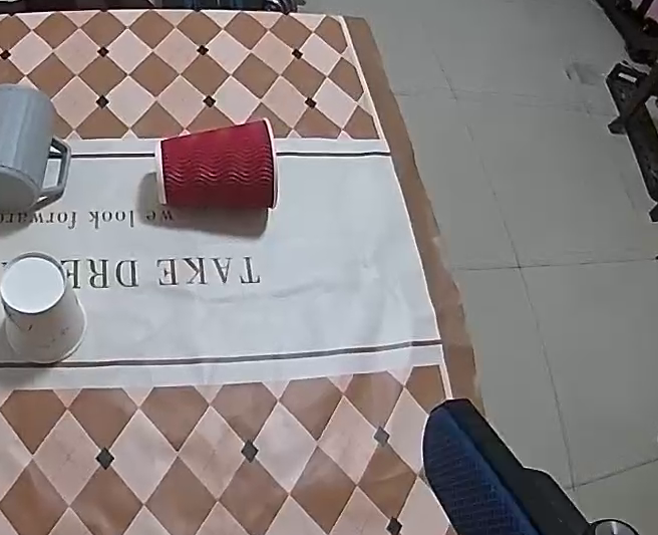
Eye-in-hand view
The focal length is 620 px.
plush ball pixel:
No plush ball visible
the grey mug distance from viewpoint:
19.5 in
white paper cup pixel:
[42, 307]
